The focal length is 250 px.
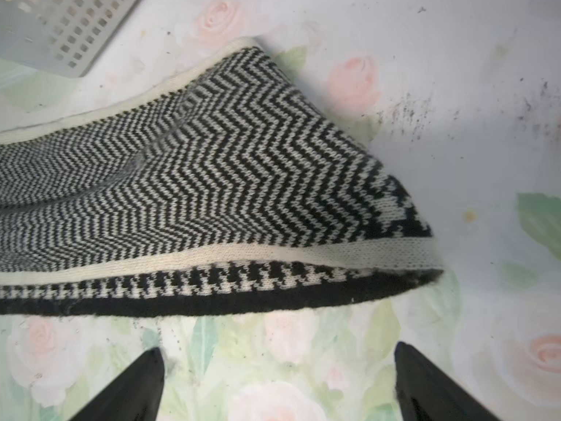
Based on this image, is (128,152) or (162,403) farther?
(128,152)

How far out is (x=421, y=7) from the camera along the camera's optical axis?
202 mm

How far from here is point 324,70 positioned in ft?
0.702

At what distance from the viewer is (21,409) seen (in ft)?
0.833

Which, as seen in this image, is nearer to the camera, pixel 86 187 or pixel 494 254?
pixel 494 254

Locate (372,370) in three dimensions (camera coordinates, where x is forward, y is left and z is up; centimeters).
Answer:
(18.3, -6.8, -11.1)

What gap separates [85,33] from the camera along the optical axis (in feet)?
0.799

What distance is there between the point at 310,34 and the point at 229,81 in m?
0.081

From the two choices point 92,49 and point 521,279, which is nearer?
point 521,279

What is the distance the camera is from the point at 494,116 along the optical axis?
184 mm

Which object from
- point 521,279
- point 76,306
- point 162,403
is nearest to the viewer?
point 521,279

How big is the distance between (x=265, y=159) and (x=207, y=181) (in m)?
0.054

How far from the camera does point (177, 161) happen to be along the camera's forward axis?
0.714 ft

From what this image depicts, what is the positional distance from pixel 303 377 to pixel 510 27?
28.8 cm

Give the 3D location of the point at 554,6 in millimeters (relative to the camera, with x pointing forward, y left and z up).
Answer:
(182, -192, 134)

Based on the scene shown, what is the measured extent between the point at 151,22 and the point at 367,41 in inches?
8.93

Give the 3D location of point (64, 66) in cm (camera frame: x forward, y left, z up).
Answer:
(25.3, 23.0, 14.2)

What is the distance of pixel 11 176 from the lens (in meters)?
0.290

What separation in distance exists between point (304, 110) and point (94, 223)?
0.743 ft

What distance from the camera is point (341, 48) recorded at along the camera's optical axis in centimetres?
21.3

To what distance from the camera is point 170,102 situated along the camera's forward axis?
243 millimetres

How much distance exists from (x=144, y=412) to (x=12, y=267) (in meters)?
0.313

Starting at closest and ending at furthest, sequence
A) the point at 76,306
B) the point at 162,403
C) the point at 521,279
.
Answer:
the point at 521,279 < the point at 162,403 < the point at 76,306
